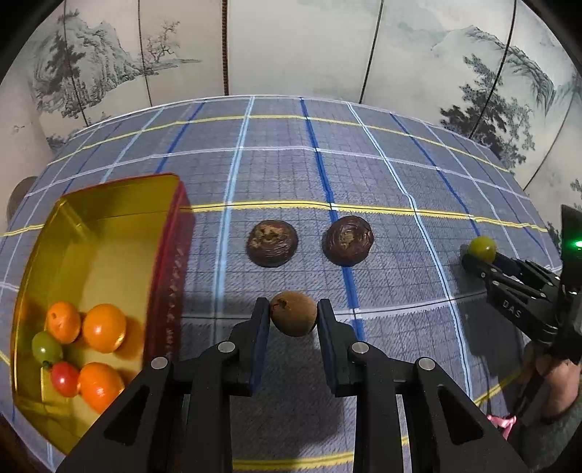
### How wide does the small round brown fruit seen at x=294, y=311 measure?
About 2.3cm, judging by the image.

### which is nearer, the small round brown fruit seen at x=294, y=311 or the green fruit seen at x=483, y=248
The nearer one is the small round brown fruit.

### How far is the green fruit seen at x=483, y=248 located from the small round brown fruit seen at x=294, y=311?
Somewhere around 21.4cm.

